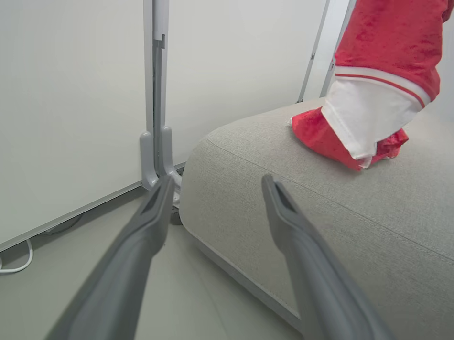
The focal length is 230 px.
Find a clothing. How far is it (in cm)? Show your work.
Location: (388, 47)
Opposite edges: (337, 49), (431, 101)
Size in the image = √((431 - 337)² + (101 - 49)²) = 107 px
Physical size ≈ 14.8 cm
Distance from the camera = focal length × physical size / size in the image = 230 × 14.8 / 107 = 31.8 cm
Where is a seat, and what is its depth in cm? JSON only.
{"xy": [373, 228], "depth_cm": 29.8}
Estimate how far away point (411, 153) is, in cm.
43.7
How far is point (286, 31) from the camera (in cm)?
102.0
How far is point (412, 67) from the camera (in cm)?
29.1
